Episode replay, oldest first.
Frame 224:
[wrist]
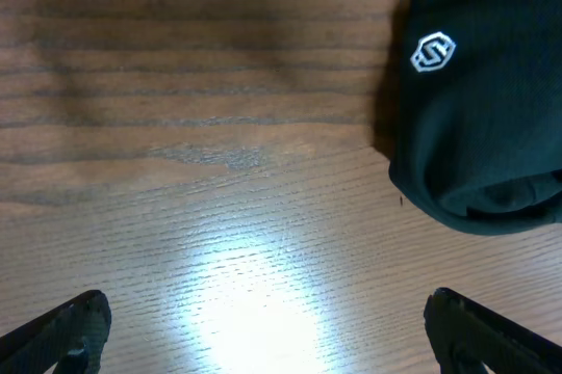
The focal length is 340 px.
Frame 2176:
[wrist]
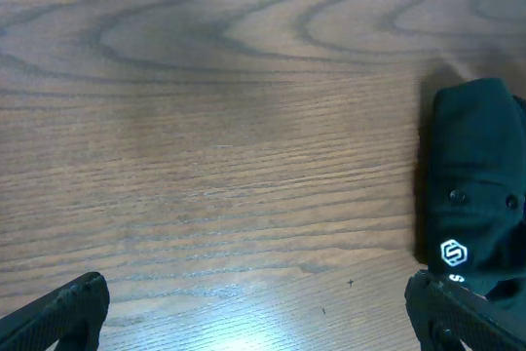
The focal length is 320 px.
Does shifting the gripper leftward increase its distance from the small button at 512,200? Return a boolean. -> true
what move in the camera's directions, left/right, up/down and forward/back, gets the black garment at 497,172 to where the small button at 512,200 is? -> right by 0.013 m / down by 0.026 m / back by 0.002 m
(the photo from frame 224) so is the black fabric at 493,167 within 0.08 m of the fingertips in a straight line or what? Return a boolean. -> false
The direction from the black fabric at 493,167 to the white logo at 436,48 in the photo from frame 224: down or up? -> up
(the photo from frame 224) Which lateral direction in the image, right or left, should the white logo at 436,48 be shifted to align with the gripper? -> left
